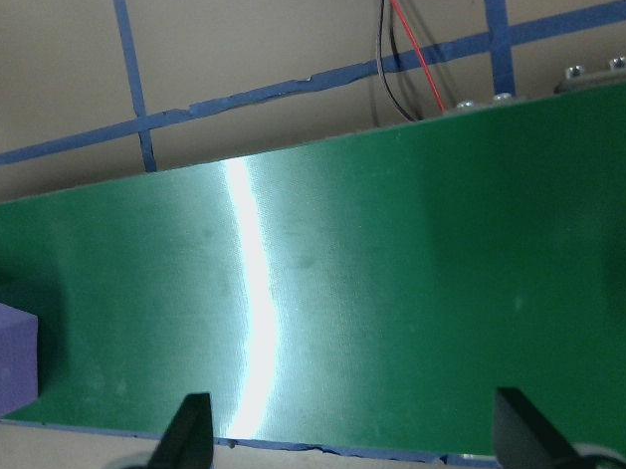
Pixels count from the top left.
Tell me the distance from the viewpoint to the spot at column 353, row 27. Estimated at 0.262 metres.
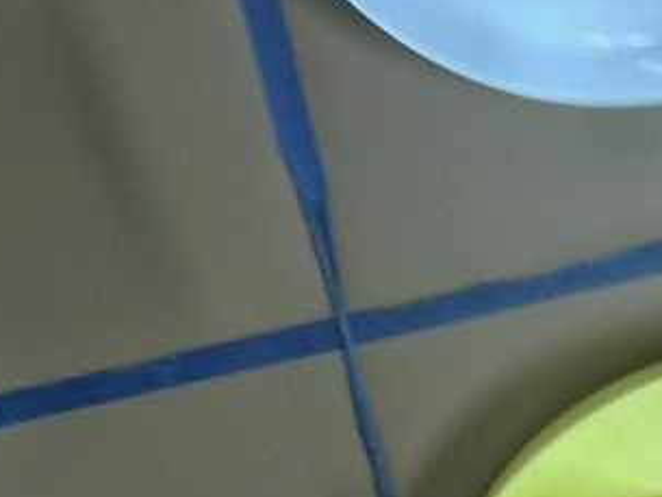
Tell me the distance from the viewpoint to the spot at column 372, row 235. Estimated at 0.289 metres.
